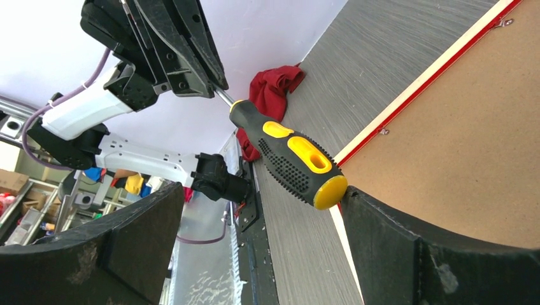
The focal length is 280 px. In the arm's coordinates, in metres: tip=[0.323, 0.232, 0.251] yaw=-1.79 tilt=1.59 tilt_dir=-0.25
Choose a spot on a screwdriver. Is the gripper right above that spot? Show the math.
Screwdriver: pixel (302, 168)
Going straight down, the gripper lands at: (451, 275)
Error right in the image ≈ 0.029 m, ignoring height (the point only appears left of the landing spot because of the viewpoint)
Error up in the image ≈ -0.003 m
Image right, in the arm's axes = (cos(yaw), sin(yaw)) = (cos(-1.79), sin(-1.79)) = (-0.217, -0.976)
Image up, in the arm's axes = (-sin(yaw), cos(yaw)) = (0.976, -0.217)
Move = error right × image right + error up × image up = 0.029 × (-0.217, -0.976) + (-0.003) × (0.976, -0.217) = (-0.009, -0.028) m
Goal = tip + move = (0.323, 0.232) + (-0.009, -0.028) = (0.314, 0.204) m
Distance to move = √((-0.009)² + (-0.028)²) = 0.029 m
Lined up (within 0.02 m)? 0.029 ≥ 0.02, so no
